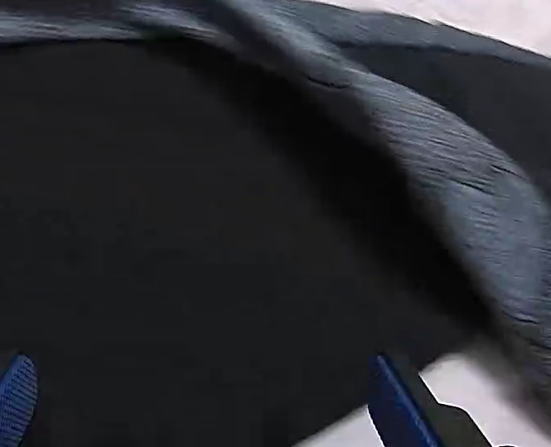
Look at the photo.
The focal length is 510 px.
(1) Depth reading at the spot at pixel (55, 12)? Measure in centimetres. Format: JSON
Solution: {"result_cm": 19.7}
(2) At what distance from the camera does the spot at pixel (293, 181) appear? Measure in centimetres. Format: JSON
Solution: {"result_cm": 22.0}
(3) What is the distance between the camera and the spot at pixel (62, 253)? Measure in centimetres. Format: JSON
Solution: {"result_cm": 16.9}
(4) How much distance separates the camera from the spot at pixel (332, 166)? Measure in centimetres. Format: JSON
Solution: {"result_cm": 23.0}
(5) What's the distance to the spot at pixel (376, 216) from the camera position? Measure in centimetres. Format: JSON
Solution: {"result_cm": 22.8}
